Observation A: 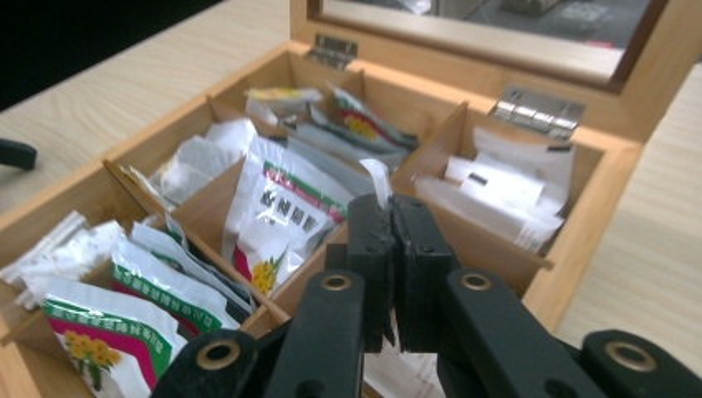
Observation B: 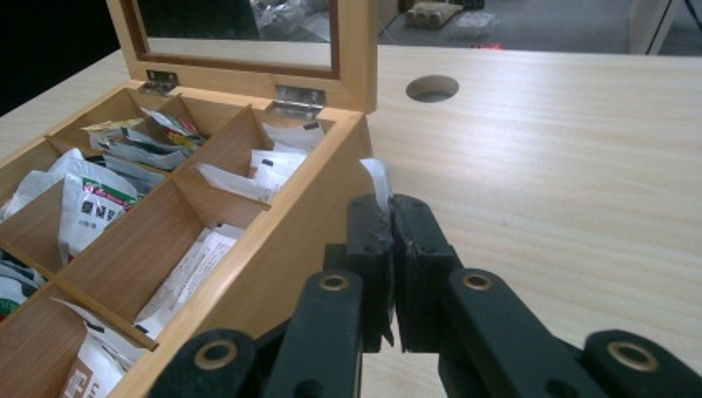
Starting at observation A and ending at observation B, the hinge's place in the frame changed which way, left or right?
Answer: Left
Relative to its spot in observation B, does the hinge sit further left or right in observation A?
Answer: Right
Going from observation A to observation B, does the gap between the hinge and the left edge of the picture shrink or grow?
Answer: Shrink
